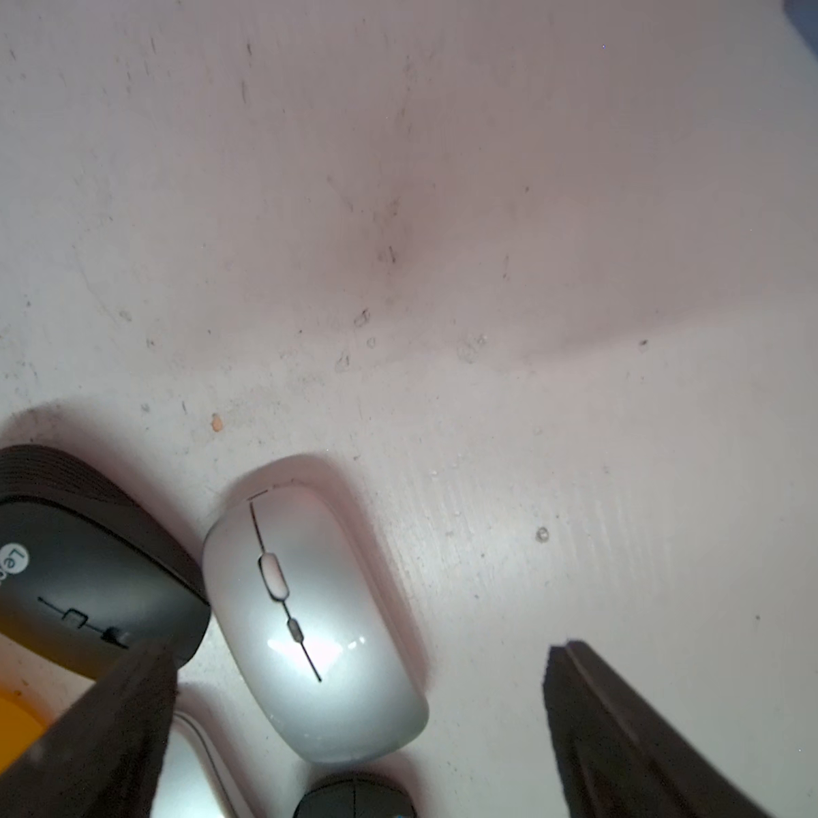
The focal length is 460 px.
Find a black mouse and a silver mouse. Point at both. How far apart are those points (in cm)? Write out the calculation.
Black mouse: pixel (61, 564), depth ≈ 15.3 cm
Silver mouse: pixel (293, 603), depth ≈ 16.3 cm
Difference across the image ≈ 7.8 cm
Depth difference = 16.3 - 15.3 = 1.0 cm
Distance = √(difference across the image² + depth difference²) = √(7.8² + 1.0²) = 7.9 cm
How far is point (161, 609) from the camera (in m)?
0.164
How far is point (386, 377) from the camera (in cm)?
16.5
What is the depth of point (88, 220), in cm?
15.6
